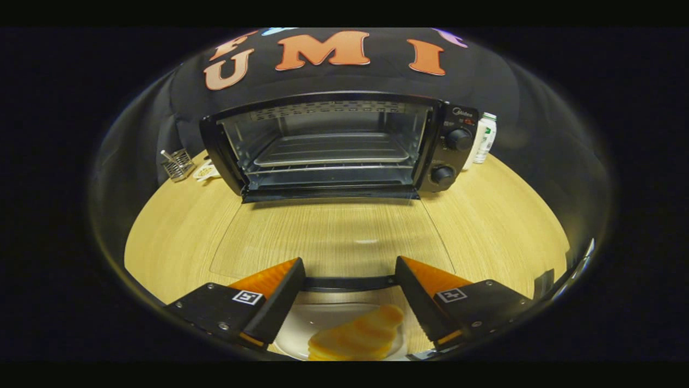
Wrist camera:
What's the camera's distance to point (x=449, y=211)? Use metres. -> 0.264 metres
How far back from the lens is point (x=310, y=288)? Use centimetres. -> 16.2 centimetres
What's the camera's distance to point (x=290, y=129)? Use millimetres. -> 423 millimetres
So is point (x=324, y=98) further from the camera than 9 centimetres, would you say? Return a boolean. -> True
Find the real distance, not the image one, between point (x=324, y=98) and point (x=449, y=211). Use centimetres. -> 27.0 centimetres
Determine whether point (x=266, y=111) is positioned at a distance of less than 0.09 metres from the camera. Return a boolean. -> False
